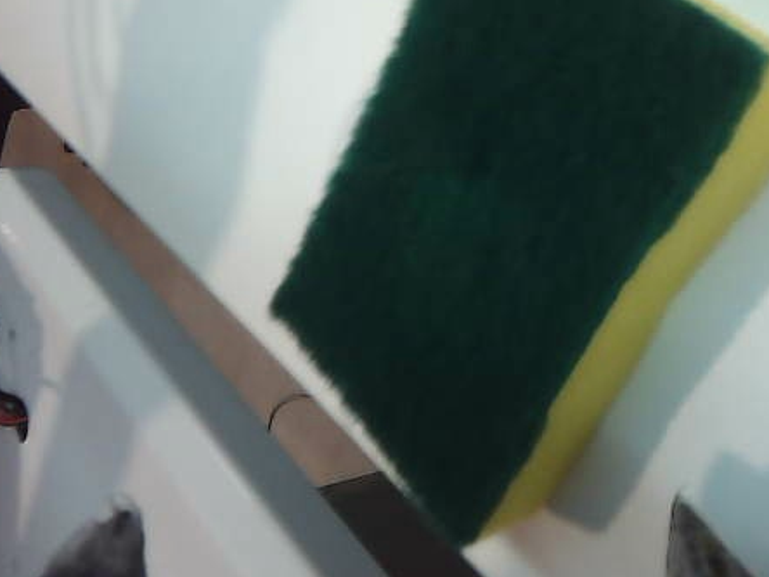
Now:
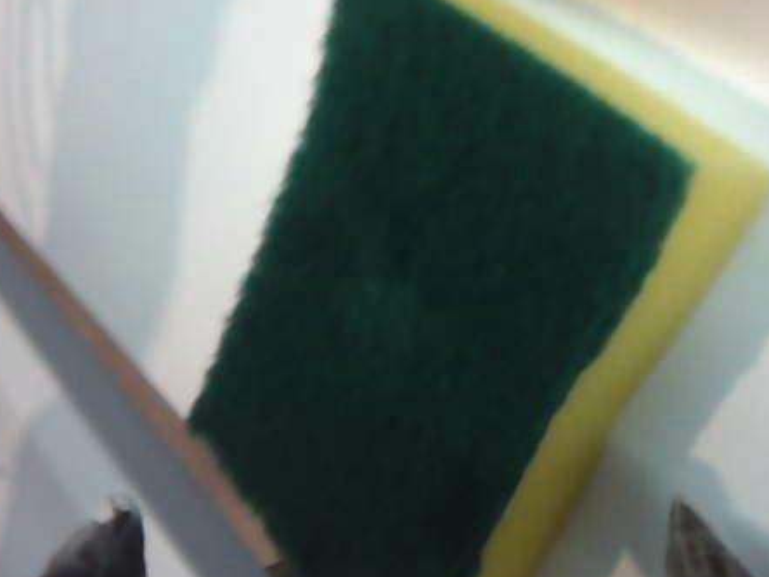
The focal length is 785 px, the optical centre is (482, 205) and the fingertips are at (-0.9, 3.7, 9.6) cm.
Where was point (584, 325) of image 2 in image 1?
[662, 199]
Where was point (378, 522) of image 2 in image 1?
[452, 386]
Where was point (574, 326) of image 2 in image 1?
[651, 200]
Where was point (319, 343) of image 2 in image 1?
[405, 229]
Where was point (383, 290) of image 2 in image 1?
[464, 181]
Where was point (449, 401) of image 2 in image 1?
[526, 276]
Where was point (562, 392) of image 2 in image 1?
[631, 266]
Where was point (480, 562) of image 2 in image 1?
[542, 427]
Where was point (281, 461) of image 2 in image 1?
[360, 335]
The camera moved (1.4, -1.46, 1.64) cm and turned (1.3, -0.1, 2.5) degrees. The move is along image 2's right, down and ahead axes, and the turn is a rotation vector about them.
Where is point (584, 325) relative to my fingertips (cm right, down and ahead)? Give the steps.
Match in image 1: (662, 199)
Lens distortion: small
Corrected for the turn = (662, 199) rotated by (-1.3, 0.1, -2.5) degrees = (663, 209)
Parallax in y = 209 - 325 = -116 px
Pixels from centre = 209 - 205 = 4 px
Depth = (focal length · move down - pixels from centre · move ahead) / parallax = (785 · (-1.46) - 4 · 1.64) / (-116) = (-1146.1 - 6.56) / (-116) = -1152.66 / (-116) = 9.9 cm
Right of the camera = (x - centre x) · depth / focal length = (584 - 482) · 9.9 / 785 = 1.3 cm
Down from the camera = (y - centre y) · depth / focal length = (325 - 205) · 9.9 / 785 = 1.5 cm
Offset = (right, down, depth) - fingertips = (1.3, 1.5, 9.9) - (-0.9, 3.7, 9.6) = (2.2, -2.2, 0.3) cm
Between the fingers? no
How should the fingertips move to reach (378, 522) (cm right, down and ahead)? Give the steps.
Match in image 1: (452, 386)
Lens distortion: small
Corrected for the turn = (452, 386) rotated by (-1.3, 0.1, -2.5) degrees = (462, 406)
Parallax in y = 406 - 522 = -116 px
Pixels from centre = 406 - 205 = 201 px
Depth = (focal length · move down - pixels from centre · move ahead) / parallax = (785 · (-1.46) - 201 · 1.64) / (-116) = (-1146.1 - 329.64) / (-116) = -1475.74 / (-116) = 12.7 cm
Right of the camera = (x - centre x) · depth / focal length = (378 - 482) · 12.7 / 785 = -1.7 cm
Down from the camera = (y - centre y) · depth / focal length = (522 - 205) · 12.7 / 785 = 5.1 cm
Offset = (right, down, depth) - fingertips = (-1.7, 5.1, 12.7) - (-0.9, 3.7, 9.6) = (-0.8, 1.4, 3.1) cm
Between the fingers? no
